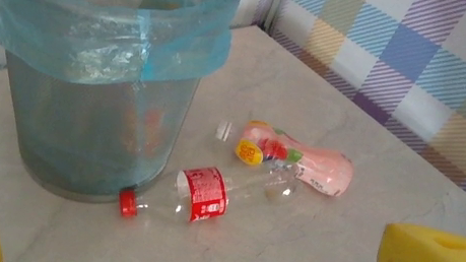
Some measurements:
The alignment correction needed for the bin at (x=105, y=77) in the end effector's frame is 2.6 in left and 2.3 in down.
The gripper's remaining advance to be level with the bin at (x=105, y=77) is 9.2 in.
